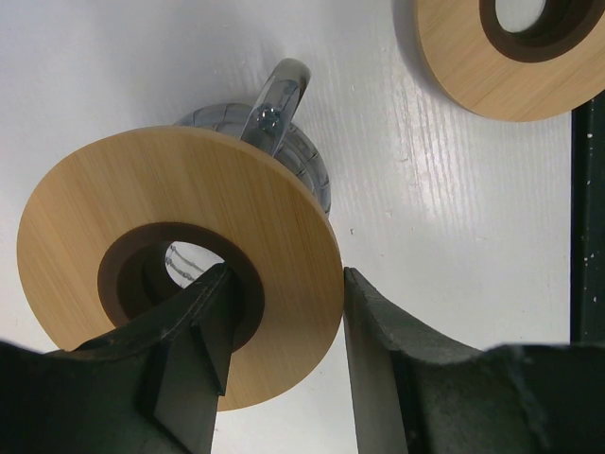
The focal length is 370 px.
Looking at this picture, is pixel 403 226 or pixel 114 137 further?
pixel 403 226

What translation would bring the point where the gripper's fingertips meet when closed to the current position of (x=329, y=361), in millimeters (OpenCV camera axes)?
(23, 87, 142)

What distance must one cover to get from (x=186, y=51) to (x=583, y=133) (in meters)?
0.241

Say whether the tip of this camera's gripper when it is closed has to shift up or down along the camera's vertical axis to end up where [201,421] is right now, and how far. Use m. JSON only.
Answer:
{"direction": "down", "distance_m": 0.031}

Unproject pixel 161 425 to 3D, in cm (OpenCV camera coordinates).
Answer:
(-2.7, 3.6, 6.8)

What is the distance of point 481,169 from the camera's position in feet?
0.759

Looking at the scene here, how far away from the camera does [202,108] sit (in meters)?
0.204

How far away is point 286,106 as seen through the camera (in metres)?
0.143

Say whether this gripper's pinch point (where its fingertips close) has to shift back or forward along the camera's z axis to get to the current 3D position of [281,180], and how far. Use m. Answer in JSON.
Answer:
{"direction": "back", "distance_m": 0.033}

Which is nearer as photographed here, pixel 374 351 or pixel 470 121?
pixel 374 351

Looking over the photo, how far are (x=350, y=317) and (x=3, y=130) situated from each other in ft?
0.791

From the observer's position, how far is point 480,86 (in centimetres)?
19.0

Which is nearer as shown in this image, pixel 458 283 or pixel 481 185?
pixel 481 185

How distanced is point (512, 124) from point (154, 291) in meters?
0.218

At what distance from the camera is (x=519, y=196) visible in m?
0.238

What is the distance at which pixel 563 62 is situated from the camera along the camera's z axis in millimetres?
185

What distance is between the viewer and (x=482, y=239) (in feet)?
0.821

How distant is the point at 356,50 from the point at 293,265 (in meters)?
0.140

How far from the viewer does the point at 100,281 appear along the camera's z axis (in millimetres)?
130

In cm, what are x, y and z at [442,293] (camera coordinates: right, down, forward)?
(9.9, 4.6, 26.7)

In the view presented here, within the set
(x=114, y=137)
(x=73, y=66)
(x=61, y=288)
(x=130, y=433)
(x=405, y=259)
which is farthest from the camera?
(x=405, y=259)

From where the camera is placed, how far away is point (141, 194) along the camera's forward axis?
0.384ft

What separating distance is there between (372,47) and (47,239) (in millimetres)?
182

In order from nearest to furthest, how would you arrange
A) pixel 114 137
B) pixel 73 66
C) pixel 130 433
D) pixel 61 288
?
pixel 130 433 < pixel 114 137 < pixel 61 288 < pixel 73 66

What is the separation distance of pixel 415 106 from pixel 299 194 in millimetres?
134

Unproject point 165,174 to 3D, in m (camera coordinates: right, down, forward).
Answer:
(-0.044, -0.017, 0.114)

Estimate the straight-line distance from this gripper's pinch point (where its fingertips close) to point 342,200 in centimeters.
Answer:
10.1
